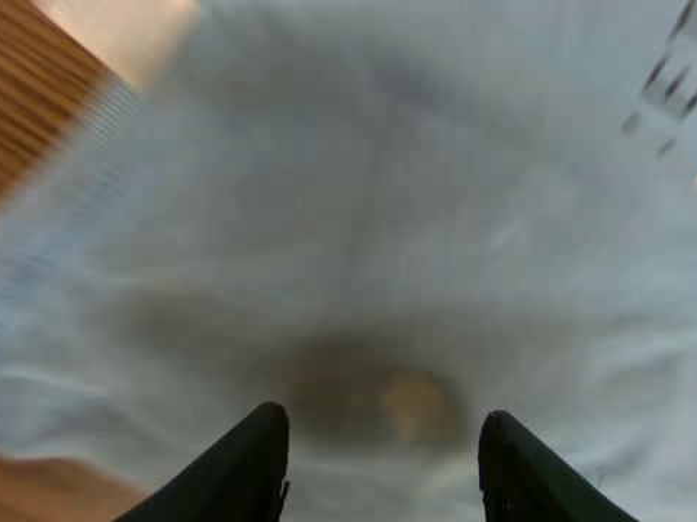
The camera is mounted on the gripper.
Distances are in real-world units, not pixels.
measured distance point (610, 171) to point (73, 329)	14.7 centimeters
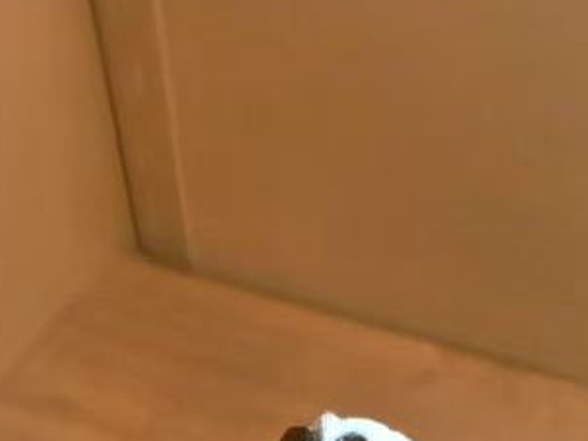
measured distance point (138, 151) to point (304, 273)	27.9 centimeters
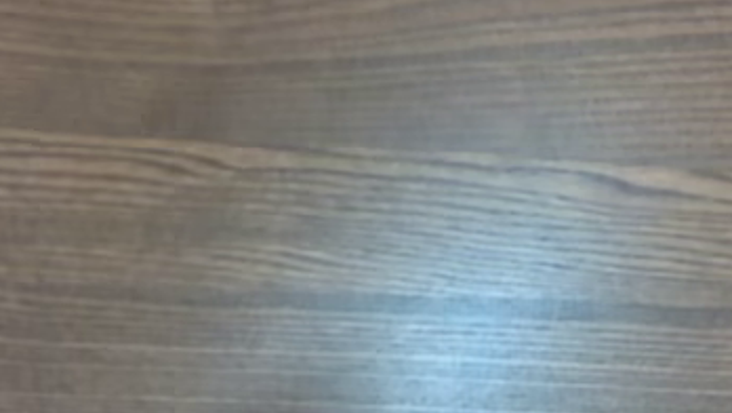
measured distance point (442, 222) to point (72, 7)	20.9 centimeters
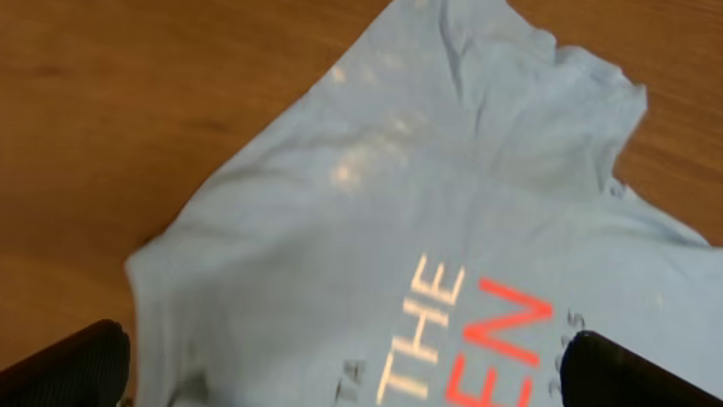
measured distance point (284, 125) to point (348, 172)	5.3 centimeters
